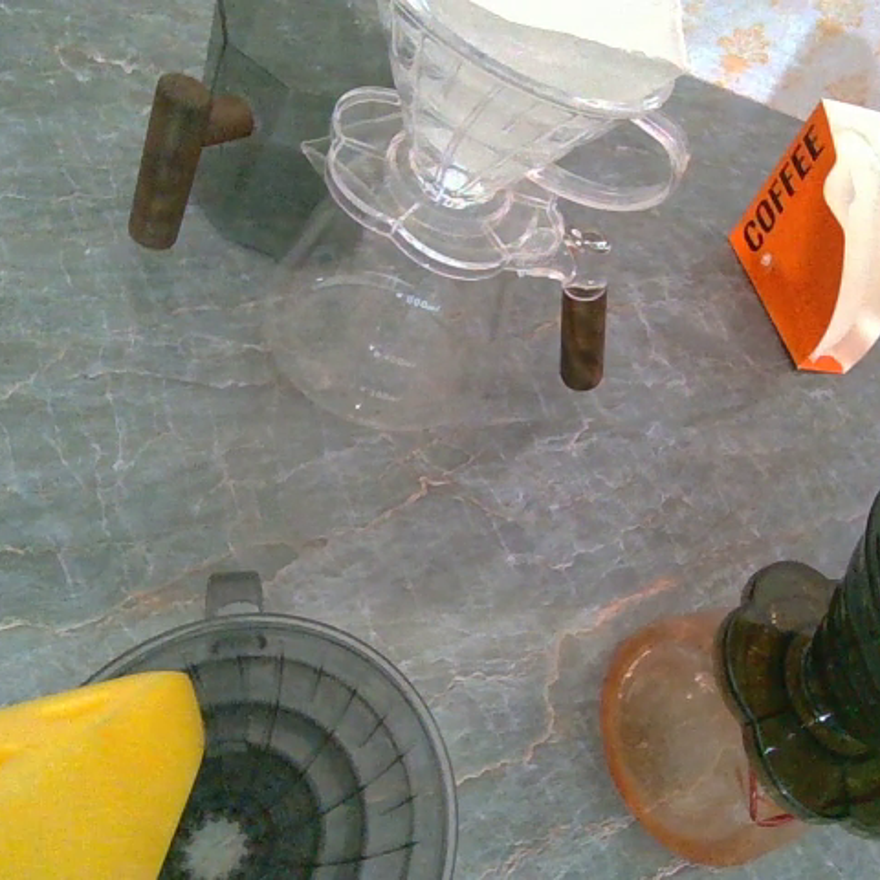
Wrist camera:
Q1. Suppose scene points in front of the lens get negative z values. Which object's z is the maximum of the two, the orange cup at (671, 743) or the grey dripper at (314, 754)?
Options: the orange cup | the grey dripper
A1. the grey dripper

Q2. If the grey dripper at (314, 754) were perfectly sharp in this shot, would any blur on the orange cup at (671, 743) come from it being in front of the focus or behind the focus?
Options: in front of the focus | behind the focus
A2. behind the focus

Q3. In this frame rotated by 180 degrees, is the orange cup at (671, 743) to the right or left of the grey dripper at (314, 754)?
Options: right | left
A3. left

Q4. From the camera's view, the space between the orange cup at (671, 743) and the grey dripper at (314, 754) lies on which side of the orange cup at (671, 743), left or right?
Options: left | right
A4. left

